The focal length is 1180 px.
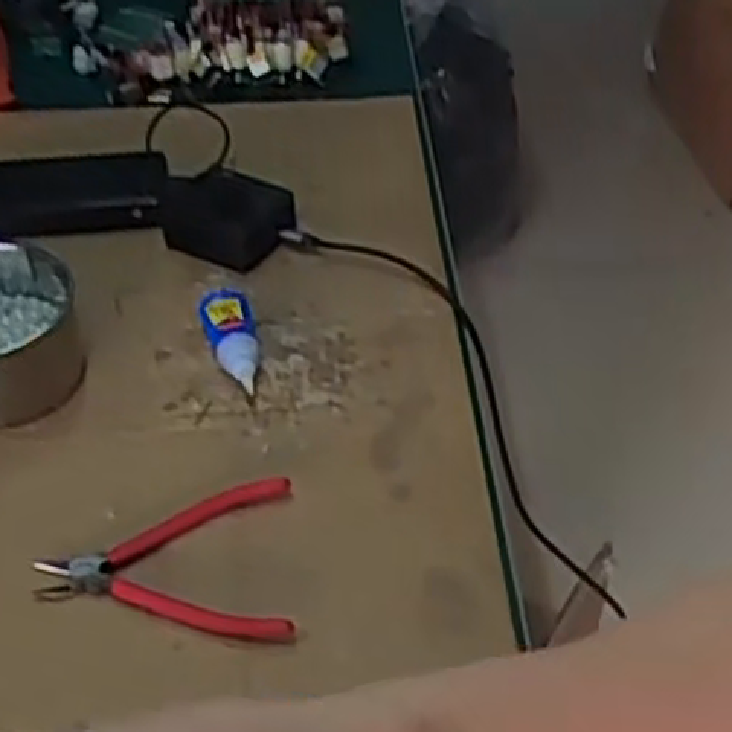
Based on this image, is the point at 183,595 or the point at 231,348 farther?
the point at 231,348

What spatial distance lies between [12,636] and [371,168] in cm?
55.5

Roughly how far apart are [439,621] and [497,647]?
0.124 ft

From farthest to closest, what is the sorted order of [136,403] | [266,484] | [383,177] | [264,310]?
1. [383,177]
2. [264,310]
3. [136,403]
4. [266,484]

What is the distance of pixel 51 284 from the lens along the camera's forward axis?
3.050ft

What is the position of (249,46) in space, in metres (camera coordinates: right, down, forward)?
(-0.120, -0.333, 1.298)

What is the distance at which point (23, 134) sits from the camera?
115.6 cm

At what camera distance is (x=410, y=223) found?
101.6 centimetres

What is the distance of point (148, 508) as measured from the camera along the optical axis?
2.546 feet

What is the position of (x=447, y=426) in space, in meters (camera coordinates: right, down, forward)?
(0.055, 0.041, 0.800)

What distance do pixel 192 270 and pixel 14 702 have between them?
427mm

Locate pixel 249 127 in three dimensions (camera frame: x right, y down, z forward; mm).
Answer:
(-105, -216, 1121)

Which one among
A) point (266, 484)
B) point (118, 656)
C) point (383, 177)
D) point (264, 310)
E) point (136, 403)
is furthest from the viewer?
point (383, 177)

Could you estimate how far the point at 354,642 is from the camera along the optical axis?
68.1cm

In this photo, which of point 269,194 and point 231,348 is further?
point 269,194

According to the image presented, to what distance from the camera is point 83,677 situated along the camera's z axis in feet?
2.22

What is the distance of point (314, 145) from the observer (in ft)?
3.59

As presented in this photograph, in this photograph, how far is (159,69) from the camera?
1.31 metres

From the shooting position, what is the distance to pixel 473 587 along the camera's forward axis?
2.331 feet

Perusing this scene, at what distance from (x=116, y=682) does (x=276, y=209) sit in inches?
18.53

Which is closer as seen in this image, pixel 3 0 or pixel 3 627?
pixel 3 627

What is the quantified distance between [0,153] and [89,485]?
457mm

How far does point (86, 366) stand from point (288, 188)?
266 mm
